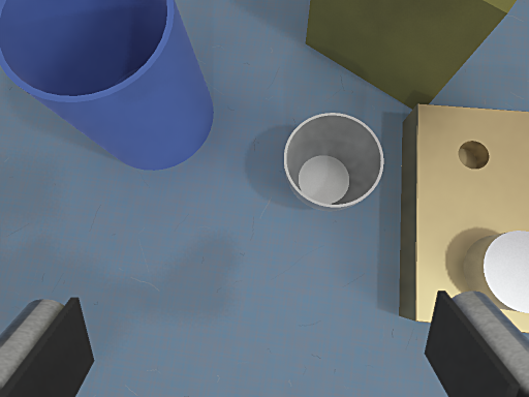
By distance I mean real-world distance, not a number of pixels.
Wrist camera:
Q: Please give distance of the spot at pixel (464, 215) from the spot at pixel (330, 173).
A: ~8.6 cm
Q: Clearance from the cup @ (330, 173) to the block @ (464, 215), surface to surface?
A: ~2.6 cm
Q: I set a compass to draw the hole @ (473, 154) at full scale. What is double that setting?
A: ~1.8 cm
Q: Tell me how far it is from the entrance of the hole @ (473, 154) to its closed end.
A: ~1.3 cm
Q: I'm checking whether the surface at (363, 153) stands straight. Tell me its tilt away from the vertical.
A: ~11 deg
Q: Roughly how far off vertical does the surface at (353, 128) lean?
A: ~4 deg
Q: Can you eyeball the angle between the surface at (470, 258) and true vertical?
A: ~0 deg
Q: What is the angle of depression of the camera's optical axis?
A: ~77 deg
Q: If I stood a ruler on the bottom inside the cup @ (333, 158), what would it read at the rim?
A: ~4.4 cm
